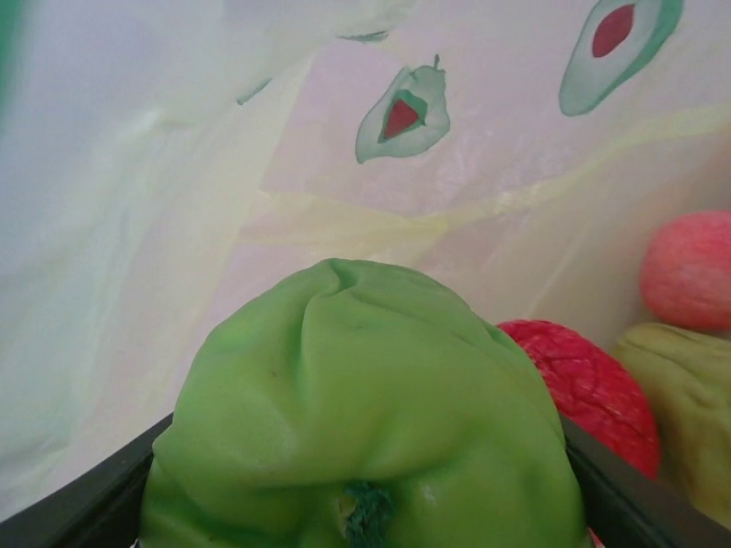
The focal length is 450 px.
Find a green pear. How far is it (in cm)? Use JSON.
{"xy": [687, 400], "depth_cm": 13.1}
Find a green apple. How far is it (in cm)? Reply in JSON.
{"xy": [361, 424], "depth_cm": 6.6}
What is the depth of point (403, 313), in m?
0.079
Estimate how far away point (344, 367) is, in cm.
6.9
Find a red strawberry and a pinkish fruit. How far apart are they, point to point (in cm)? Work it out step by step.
Red strawberry: pixel (585, 387), depth: about 12.0 cm
Pinkish fruit: pixel (689, 271), depth: about 14.6 cm
Offset across the image: about 5.7 cm
Depth offset = 14.6 - 12.0 = 2.6 cm
Distance = sqrt(offset across the image^2 + depth offset^2) = sqrt(5.7^2 + 2.6^2) = 6.3 cm
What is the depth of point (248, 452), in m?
0.064
